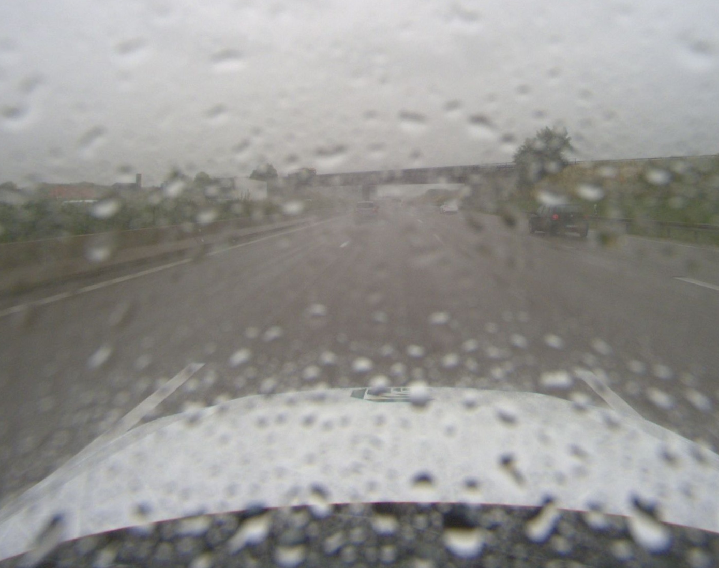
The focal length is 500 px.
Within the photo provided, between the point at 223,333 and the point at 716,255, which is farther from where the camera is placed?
the point at 716,255

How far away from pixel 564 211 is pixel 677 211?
442 inches

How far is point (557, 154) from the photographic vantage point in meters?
64.4

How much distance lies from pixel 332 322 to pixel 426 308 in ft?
4.78

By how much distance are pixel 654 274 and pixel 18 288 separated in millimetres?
11914

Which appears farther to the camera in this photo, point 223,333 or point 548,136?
point 548,136

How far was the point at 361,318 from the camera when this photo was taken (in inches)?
260

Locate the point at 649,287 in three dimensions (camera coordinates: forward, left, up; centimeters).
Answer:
(832, -489, -5)

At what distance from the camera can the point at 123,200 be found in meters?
14.0

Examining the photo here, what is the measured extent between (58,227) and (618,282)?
11.5 metres

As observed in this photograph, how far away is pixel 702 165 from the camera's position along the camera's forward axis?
2913 centimetres

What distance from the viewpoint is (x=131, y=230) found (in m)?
13.8

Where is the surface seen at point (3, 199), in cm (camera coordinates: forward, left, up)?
(1004, 692, 167)

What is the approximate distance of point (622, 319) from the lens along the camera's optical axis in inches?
254

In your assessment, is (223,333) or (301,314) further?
(301,314)

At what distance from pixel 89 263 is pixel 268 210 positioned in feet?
54.9

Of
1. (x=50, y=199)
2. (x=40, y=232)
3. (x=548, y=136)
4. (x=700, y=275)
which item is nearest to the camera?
(x=700, y=275)

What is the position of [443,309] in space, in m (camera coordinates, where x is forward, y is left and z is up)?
(7.26, -1.21, -0.33)

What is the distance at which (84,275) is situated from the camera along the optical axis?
10931mm

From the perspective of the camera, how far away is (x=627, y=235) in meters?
20.7

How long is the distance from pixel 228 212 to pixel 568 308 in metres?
17.5

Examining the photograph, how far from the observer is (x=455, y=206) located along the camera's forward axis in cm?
5576

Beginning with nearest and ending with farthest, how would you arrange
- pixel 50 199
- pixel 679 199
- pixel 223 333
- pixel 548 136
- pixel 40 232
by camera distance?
pixel 223 333 → pixel 40 232 → pixel 50 199 → pixel 679 199 → pixel 548 136
